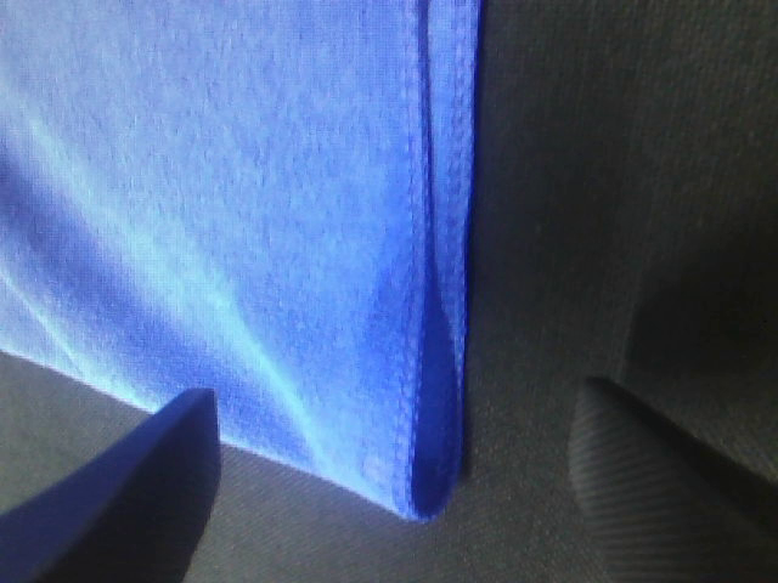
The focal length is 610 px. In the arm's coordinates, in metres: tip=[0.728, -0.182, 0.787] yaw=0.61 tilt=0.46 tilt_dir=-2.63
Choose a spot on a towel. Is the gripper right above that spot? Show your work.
Towel: pixel (236, 179)
Going straight down, the gripper lands at: (455, 350)
Error right in the image: about -0.065 m
Error up in the image: about 0.037 m
Image right, in the arm's axes = (cos(yaw), sin(yaw)) = (cos(0.61), sin(0.61)) = (0.820, 0.573)
Image up, in the arm's axes = (-sin(yaw), cos(yaw)) = (-0.573, 0.820)
Move = error right * image right + error up * image up = -0.065 * (0.820, 0.573) + 0.037 * (-0.573, 0.820) = (-0.075, -0.007) m
New position = tip + move = (0.728, -0.182) + (-0.075, -0.007) = (0.653, -0.189) m
Length of the move = sqrt((-0.075)^2 + (-0.007)^2) = 0.075 m
Lined up (within 0.02 m)? 0.075 >= 0.02, so no
